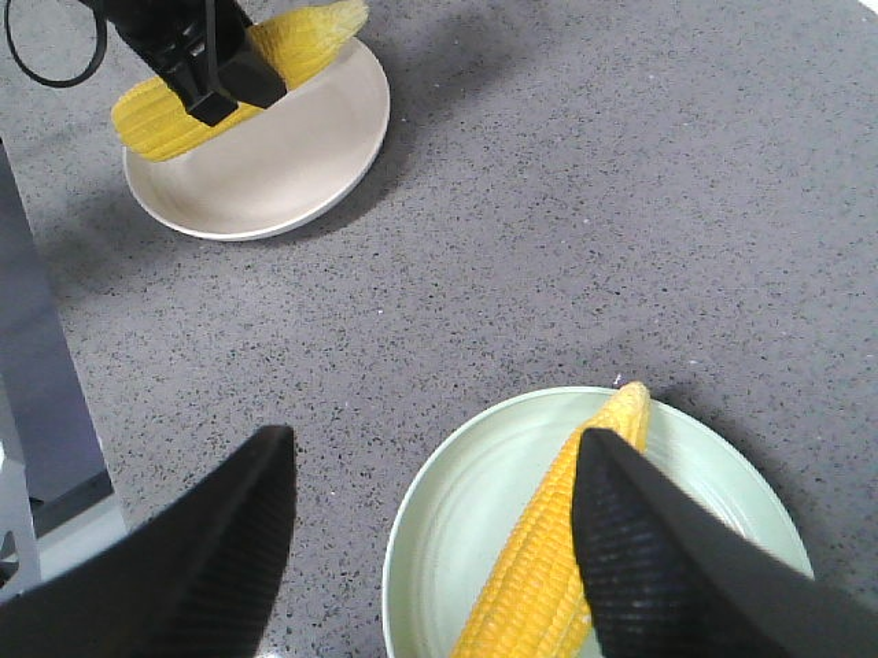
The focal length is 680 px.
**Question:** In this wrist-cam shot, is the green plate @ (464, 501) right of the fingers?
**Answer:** yes

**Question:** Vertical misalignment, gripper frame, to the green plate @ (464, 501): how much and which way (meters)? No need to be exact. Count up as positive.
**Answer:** -0.15

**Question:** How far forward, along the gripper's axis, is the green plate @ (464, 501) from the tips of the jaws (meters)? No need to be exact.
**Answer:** 0.19

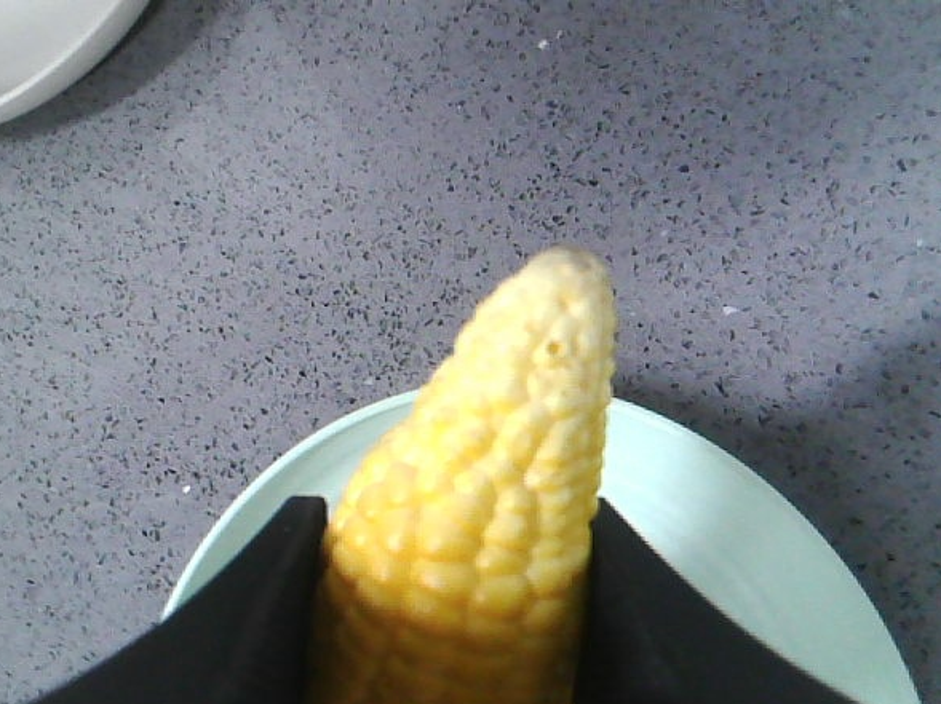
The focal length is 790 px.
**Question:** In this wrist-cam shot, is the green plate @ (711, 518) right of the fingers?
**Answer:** yes

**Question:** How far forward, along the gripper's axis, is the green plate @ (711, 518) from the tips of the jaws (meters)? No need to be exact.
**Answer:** 0.07

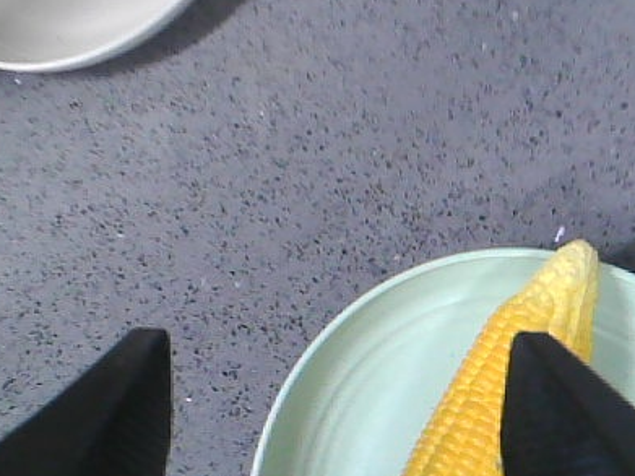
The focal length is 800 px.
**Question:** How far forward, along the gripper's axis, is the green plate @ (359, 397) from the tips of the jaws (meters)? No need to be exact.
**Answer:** 0.16

